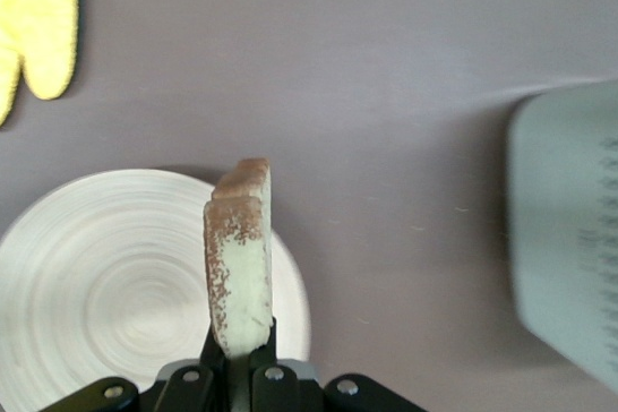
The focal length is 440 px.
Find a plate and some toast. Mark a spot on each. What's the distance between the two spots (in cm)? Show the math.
Plate: pixel (112, 292), depth ~ 43.6 cm
Toast: pixel (239, 259), depth ~ 12.3 cm
Difference in the image plane ~ 17.5 cm
Depth difference = 43.6 - 12.3 = 31.3 cm
Total distance = sqrt(difference in the image plane**2 + depth difference**2) = sqrt(17.5**2 + 31.3**2) = 35.9 cm
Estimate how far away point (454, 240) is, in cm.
43.9
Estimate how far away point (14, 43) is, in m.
0.400
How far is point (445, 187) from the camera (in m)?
0.434
